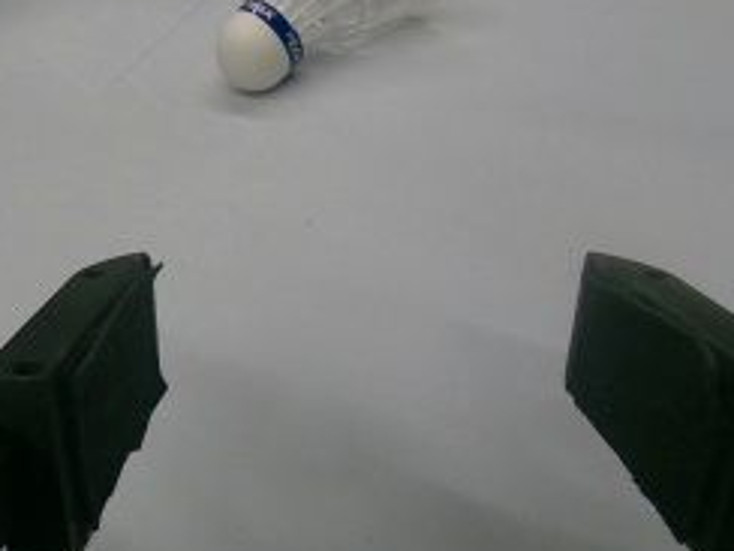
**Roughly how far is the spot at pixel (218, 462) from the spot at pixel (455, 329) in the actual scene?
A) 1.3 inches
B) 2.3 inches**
B

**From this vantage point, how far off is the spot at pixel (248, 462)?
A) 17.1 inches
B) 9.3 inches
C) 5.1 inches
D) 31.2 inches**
C

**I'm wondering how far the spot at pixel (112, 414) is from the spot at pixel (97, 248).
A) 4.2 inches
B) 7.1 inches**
A

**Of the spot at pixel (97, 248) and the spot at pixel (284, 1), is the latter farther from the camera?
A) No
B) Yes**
B

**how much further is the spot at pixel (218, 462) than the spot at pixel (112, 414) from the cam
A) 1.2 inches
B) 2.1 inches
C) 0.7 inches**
B

